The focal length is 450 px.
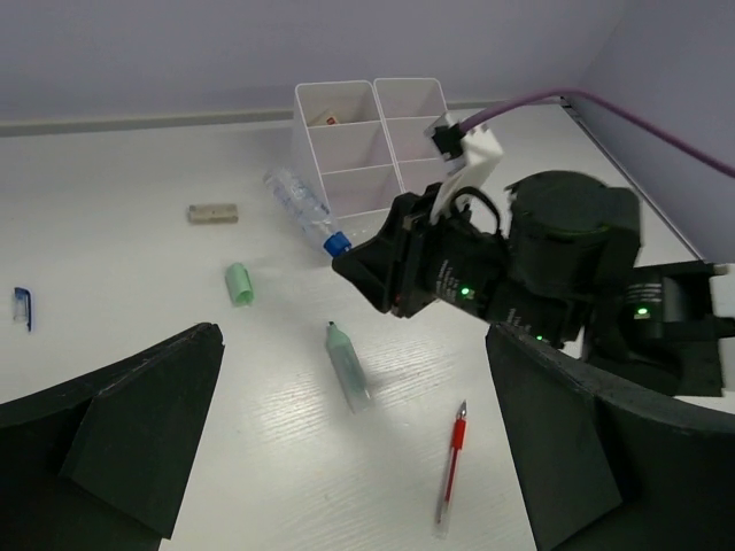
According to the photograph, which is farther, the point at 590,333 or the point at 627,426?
the point at 590,333

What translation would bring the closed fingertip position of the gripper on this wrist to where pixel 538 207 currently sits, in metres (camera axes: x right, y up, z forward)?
(0.097, 0.057, 0.094)

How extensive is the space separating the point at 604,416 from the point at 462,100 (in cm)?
83.4

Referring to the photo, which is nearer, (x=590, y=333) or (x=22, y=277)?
(x=590, y=333)

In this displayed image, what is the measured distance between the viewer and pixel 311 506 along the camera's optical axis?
0.39 meters

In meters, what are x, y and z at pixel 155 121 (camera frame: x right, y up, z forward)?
(-0.297, 0.222, 0.615)

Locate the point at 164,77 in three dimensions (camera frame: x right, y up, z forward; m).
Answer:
(-0.272, 0.270, 0.587)

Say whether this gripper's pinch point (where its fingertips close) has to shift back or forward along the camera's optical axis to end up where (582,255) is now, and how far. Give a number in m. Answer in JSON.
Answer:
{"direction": "forward", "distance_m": 0.091}

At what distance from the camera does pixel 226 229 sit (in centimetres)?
53.0

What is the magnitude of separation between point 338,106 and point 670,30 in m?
0.60

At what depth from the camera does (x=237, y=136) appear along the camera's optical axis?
0.62 metres

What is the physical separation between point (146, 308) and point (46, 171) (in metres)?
0.22

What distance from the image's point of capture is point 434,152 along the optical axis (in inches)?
24.17

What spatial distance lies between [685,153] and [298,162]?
657 mm

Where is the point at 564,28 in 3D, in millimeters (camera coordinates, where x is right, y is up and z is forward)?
(335, 439, 769)

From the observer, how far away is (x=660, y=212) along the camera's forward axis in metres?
0.76

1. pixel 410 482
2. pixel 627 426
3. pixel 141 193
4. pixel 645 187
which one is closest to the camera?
pixel 627 426

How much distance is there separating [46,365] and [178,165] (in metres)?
0.28

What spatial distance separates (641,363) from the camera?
26.1 centimetres

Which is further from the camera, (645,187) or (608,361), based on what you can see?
(645,187)

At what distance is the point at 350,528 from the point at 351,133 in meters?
0.41

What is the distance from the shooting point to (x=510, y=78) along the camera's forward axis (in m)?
0.83

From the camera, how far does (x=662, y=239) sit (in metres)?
0.72

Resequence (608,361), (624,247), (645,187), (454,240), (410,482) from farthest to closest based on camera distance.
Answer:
(645,187) → (410,482) → (454,240) → (608,361) → (624,247)

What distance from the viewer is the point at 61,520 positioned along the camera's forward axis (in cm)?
7.6

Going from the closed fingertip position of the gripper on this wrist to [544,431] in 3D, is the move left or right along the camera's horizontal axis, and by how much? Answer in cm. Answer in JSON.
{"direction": "right", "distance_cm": 4.6}

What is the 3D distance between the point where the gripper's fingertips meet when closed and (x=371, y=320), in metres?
0.36
